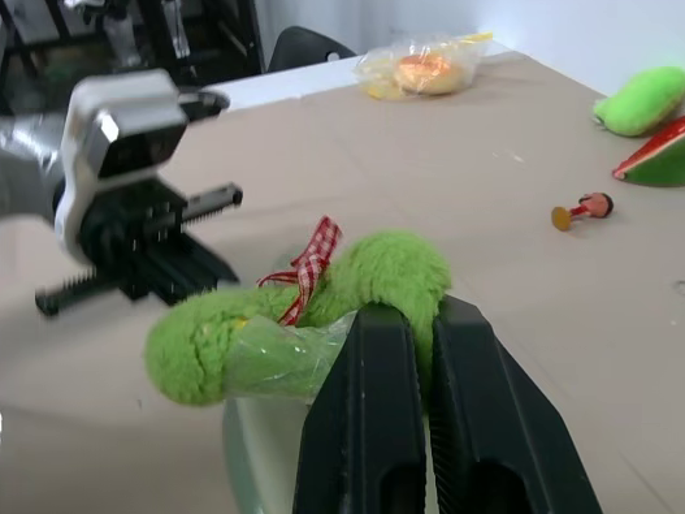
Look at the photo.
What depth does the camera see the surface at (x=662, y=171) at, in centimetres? 51.8
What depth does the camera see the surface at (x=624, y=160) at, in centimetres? 52.6
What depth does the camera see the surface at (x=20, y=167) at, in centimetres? 28.2
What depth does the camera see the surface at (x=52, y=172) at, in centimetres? 27.7
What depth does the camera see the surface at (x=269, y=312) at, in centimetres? 12.1
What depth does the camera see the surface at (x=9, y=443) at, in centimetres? 35.2
